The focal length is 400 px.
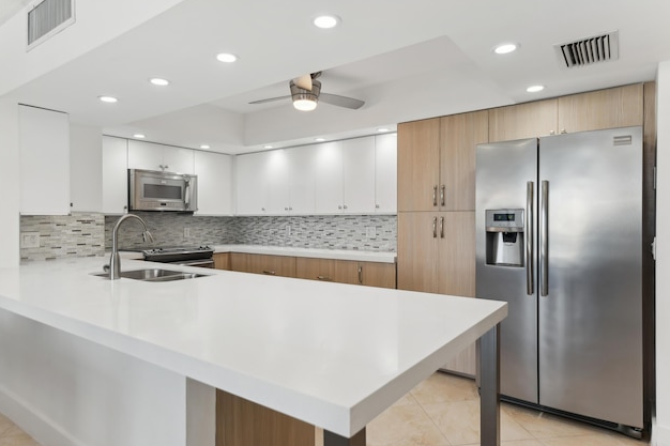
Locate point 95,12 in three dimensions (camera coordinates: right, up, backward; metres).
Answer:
(-1.14, 1.00, -1.92)

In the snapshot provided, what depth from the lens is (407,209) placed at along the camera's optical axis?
3480 mm

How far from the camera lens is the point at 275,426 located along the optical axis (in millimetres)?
1667

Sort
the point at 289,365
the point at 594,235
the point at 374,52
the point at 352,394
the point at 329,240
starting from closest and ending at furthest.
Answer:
1. the point at 352,394
2. the point at 289,365
3. the point at 374,52
4. the point at 594,235
5. the point at 329,240

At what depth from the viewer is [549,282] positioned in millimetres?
2572

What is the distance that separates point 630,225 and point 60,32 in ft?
10.9

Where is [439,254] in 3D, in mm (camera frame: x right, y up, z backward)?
(852, -253, -3294)

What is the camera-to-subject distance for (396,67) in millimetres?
3322

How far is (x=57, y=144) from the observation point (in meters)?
3.06

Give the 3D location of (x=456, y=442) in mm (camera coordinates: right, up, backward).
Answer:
(696, -1257, -2316)

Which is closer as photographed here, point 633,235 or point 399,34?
point 399,34

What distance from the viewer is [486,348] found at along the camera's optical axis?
1.46 m

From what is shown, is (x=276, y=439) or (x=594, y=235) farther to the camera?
(x=594, y=235)

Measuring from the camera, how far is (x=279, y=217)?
5.29 meters

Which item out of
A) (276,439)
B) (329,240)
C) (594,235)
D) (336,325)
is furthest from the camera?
(329,240)

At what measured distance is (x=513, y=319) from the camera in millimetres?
2691

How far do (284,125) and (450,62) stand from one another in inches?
75.4

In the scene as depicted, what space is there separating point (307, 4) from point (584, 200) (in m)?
1.98

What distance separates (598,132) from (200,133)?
3618 mm

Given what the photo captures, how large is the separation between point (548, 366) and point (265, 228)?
3.78 meters

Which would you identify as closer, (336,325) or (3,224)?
(336,325)

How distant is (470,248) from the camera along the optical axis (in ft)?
10.3

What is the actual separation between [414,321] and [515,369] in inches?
70.3
